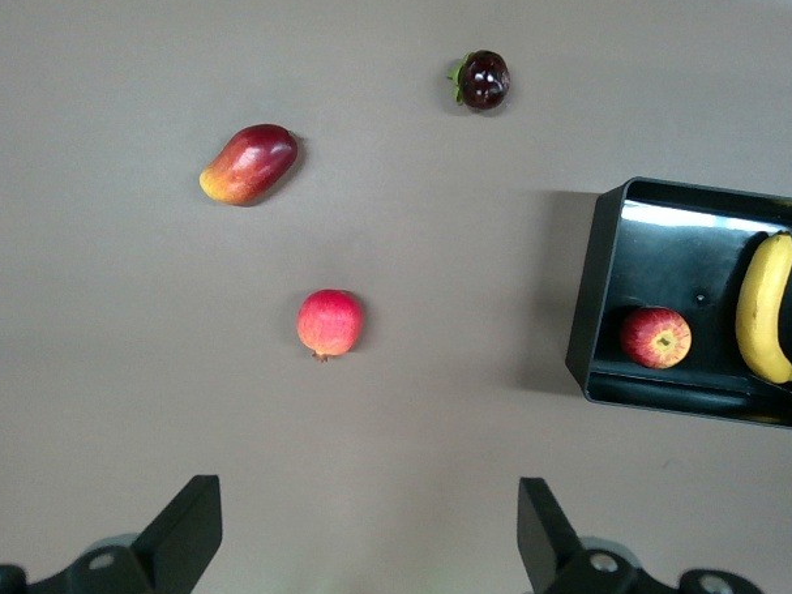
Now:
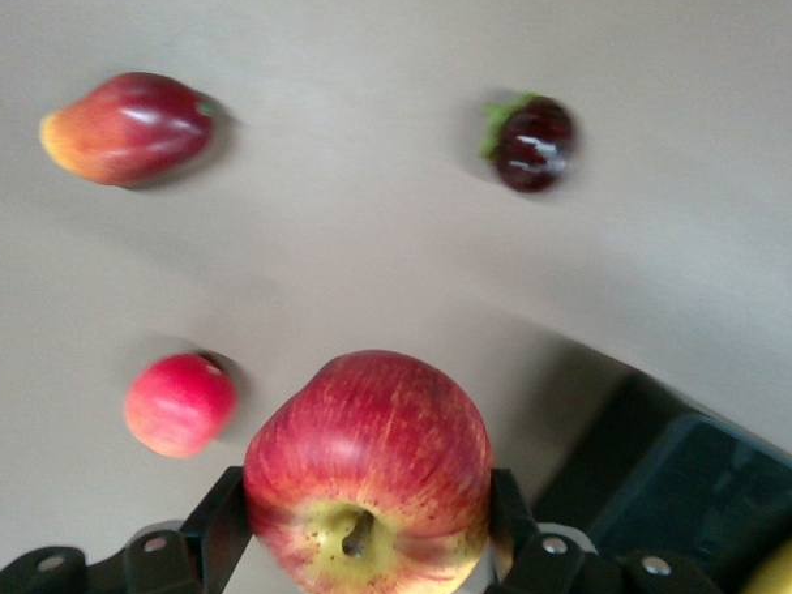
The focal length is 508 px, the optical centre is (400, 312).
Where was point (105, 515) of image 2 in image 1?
[297, 439]
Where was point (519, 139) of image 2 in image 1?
[476, 76]
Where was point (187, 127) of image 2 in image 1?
[282, 148]
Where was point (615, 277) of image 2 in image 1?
[563, 141]
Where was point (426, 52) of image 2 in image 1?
[401, 57]
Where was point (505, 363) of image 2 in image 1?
[520, 222]
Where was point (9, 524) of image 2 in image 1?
[235, 472]
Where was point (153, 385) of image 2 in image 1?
[312, 307]
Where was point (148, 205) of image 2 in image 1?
[267, 211]
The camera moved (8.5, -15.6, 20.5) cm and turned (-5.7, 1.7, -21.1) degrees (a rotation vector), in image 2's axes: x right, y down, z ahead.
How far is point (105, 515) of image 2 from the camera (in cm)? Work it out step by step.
Same point in image 1: (297, 439)
Lens distortion: small
With the camera's turn undone = (297, 439) rotated by (5.7, -1.7, 21.1) degrees = (254, 341)
Parallax in y = 341 - 515 = -174 px
Pixels from centre = 341 - 312 = 29 px
Depth = (focal length * move down - pixels from centre * move ahead) / parallax = (508 * (-15.6) - 29 * 20.5) / (-174) = (-7924.8 - 594.5) / (-174) = -8519.3 / (-174) = 49.0 cm
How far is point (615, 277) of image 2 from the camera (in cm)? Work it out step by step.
Same point in image 1: (563, 141)
Lens distortion: small
With the camera's turn undone = (563, 141) rotated by (5.7, -1.7, 21.1) degrees = (613, 156)
Parallax in y = 156 - 277 = -121 px
Pixels from centre = 156 - 312 = -156 px
Depth = (focal length * move down - pixels from centre * move ahead) / parallax = (508 * (-15.6) - (-156) * 20.5) / (-121) = (-7924.8 - (-3198)) / (-121) = -4726.8 / (-121) = 39.1 cm
